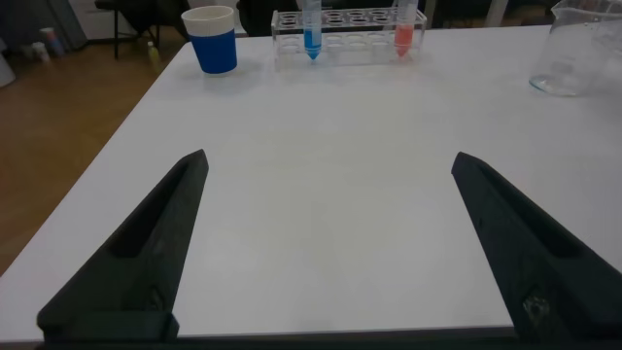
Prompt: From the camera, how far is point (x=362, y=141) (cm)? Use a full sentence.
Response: Point (x=362, y=141) sits 36.7 cm from the camera.

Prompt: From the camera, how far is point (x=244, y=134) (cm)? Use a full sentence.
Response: Point (x=244, y=134) sits 38.6 cm from the camera.

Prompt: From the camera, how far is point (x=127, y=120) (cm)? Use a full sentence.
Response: Point (x=127, y=120) sits 42.0 cm from the camera.

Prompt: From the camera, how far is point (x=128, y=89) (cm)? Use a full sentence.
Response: Point (x=128, y=89) sits 207.7 cm from the camera.

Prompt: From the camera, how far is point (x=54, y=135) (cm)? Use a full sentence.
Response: Point (x=54, y=135) sits 171.1 cm from the camera.

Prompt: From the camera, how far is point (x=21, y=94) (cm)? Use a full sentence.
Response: Point (x=21, y=94) sits 208.9 cm from the camera.

